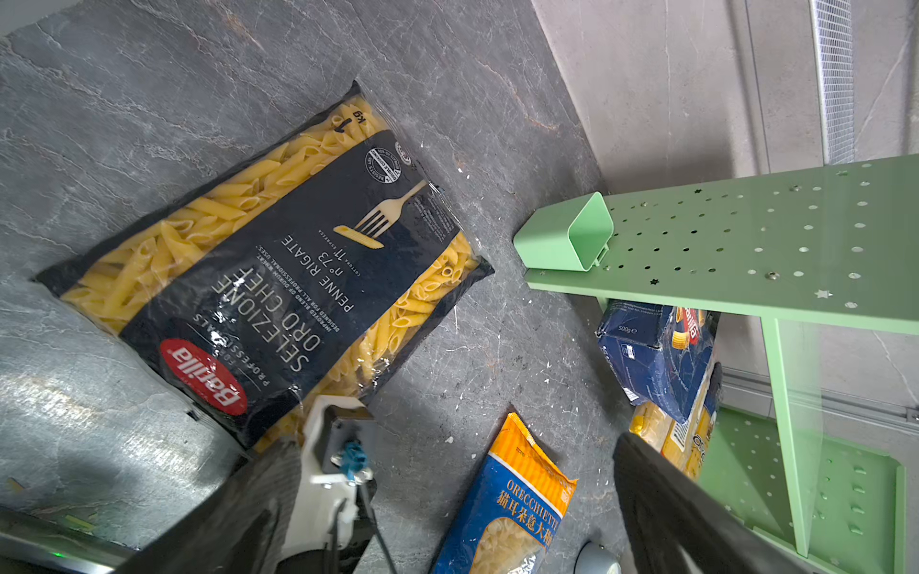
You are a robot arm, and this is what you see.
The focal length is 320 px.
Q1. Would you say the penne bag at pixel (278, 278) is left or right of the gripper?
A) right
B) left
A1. B)

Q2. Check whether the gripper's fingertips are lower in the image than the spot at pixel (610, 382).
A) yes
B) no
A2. A)

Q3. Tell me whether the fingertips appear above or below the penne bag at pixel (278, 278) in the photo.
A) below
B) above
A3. A)

